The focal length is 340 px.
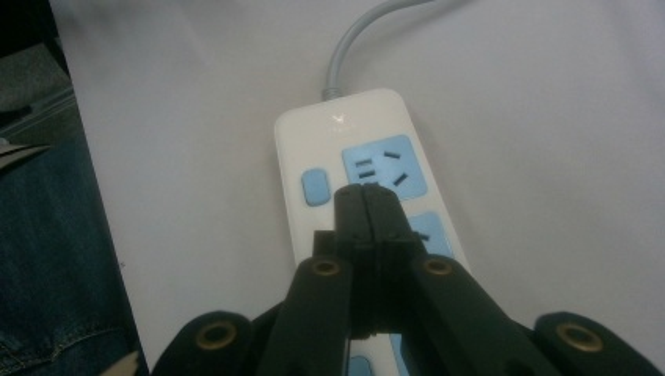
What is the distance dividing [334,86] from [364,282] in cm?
14.8

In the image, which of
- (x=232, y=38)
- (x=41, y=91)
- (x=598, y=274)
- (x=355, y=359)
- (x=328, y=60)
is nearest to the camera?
(x=355, y=359)

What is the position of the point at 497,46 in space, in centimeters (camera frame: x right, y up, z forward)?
(10.9, 9.3, 22.2)

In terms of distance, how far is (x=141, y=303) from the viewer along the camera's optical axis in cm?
17.6

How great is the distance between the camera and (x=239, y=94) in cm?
23.1

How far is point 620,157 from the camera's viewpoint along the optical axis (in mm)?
181

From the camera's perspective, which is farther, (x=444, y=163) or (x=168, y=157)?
(x=168, y=157)

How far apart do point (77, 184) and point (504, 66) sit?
31.4 centimetres

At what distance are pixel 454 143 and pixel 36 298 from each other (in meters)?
0.278

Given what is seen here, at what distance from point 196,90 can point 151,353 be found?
0.542 ft

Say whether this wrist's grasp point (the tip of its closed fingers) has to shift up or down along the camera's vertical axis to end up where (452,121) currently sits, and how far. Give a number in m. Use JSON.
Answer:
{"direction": "up", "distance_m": 0.046}

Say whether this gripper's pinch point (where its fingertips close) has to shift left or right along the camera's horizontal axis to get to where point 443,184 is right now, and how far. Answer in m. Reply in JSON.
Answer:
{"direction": "right", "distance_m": 0.052}

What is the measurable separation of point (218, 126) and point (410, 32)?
146 mm

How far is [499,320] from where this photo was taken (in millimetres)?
55

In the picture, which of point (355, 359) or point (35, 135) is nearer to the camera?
point (355, 359)

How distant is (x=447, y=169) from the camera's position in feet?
0.618

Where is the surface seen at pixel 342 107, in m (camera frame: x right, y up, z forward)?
(0.006, 0.042, 0.180)

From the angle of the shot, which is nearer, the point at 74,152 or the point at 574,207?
the point at 574,207

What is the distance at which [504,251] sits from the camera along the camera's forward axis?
167 millimetres

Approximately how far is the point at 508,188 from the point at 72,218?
0.290m

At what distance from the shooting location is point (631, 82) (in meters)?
0.199

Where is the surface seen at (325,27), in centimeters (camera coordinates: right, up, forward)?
(-0.5, 11.8, 24.9)

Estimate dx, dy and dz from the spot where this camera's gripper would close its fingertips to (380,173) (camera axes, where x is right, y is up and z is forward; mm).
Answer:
(14, 13, 48)

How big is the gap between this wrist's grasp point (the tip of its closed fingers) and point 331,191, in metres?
0.048

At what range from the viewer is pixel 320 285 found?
6.4cm

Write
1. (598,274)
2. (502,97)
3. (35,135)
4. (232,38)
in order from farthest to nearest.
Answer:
(35,135), (232,38), (502,97), (598,274)

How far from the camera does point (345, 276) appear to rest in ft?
0.218
